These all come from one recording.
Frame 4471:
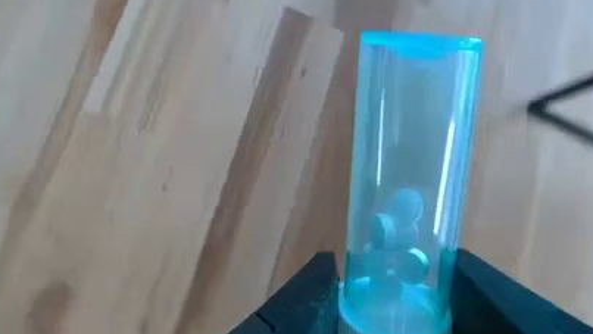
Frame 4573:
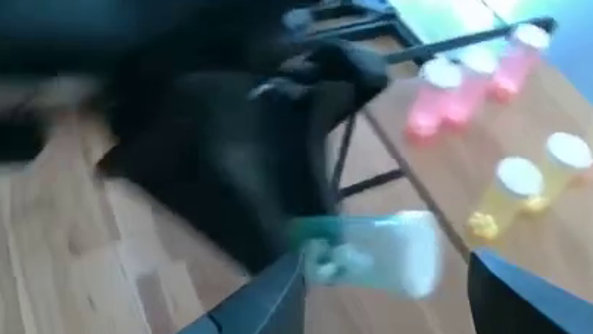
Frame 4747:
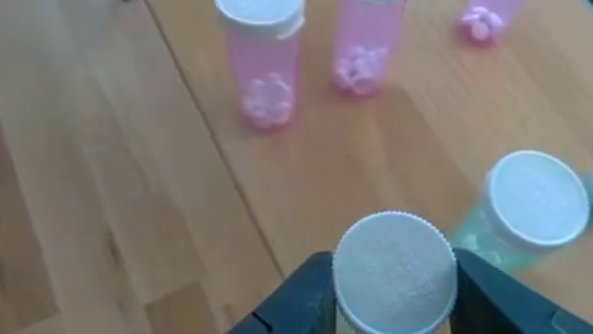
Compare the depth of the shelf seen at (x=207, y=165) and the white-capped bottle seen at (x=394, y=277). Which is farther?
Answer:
the shelf
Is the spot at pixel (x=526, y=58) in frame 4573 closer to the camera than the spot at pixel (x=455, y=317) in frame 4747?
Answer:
no
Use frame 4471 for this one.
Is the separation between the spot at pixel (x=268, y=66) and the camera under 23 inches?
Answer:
yes
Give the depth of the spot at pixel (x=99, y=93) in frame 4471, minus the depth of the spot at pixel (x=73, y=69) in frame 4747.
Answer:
-4.1 inches
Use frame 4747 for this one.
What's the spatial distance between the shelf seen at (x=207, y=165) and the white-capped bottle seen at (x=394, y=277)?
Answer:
10.8 inches
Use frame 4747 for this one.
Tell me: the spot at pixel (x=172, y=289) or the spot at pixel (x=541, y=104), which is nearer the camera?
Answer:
the spot at pixel (x=541, y=104)
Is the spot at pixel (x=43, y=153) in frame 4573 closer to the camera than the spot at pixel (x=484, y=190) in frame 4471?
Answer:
no
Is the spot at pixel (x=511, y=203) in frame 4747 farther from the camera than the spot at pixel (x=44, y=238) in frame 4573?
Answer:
no
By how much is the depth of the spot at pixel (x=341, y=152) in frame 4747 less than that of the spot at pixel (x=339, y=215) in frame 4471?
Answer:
4.7 inches
